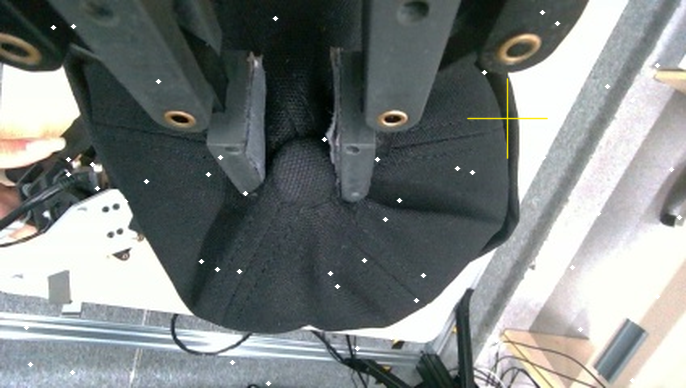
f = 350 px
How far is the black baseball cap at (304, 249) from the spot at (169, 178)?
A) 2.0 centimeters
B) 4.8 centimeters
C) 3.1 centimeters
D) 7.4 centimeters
B
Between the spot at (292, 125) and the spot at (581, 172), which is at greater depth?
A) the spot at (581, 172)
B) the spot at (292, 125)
A
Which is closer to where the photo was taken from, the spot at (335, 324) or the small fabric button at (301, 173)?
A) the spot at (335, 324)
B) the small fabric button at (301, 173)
B
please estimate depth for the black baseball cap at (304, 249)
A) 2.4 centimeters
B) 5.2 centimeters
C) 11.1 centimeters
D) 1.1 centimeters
C
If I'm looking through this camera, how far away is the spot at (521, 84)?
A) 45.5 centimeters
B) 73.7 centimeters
A
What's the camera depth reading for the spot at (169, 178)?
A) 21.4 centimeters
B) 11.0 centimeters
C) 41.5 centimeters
B
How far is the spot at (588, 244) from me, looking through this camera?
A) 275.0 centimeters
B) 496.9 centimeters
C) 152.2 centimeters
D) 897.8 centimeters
C
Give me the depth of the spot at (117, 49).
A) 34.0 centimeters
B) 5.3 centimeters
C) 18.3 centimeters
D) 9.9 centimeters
B
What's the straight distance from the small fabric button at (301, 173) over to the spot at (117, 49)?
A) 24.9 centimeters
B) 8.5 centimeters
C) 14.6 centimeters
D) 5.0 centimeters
D
